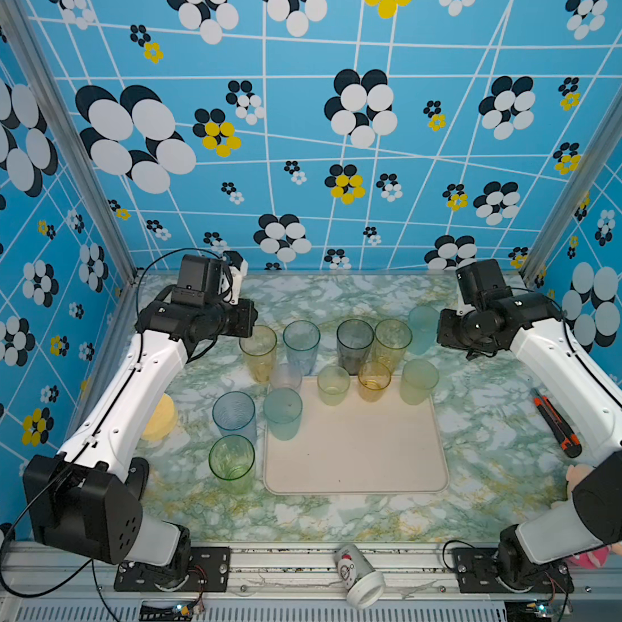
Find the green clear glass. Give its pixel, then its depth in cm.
(236, 478), 72.5 cm
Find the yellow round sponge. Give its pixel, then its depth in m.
(160, 420), 0.914 m
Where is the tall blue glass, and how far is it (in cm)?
(299, 335), 97.2 cm
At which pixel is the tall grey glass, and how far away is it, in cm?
(355, 336), 98.3 cm
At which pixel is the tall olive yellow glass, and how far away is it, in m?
(391, 348), 0.902 m
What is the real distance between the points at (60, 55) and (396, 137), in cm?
71.2
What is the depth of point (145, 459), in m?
0.881
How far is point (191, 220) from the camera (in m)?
1.143
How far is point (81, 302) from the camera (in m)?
1.025
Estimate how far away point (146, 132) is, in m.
0.945
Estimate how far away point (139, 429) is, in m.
0.481
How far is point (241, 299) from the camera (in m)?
0.720
